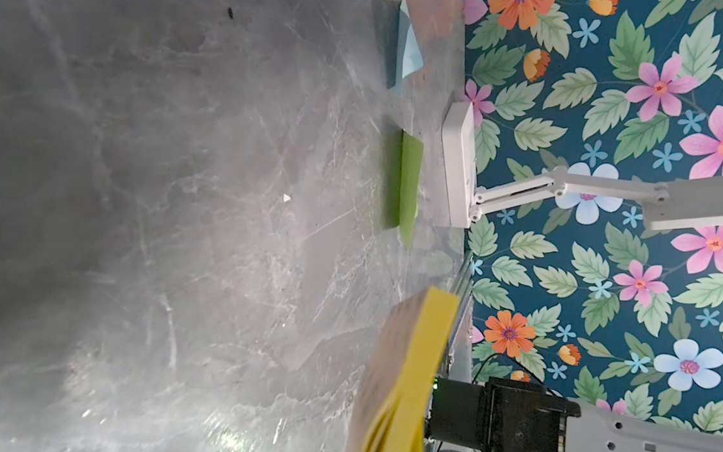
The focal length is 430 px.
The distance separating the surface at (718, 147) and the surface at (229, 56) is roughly 65.1cm.
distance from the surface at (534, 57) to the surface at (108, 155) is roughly 61.1cm
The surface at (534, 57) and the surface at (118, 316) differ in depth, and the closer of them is the surface at (118, 316).
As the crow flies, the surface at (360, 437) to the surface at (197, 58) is 13.7cm.
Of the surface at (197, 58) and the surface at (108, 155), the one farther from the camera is the surface at (197, 58).
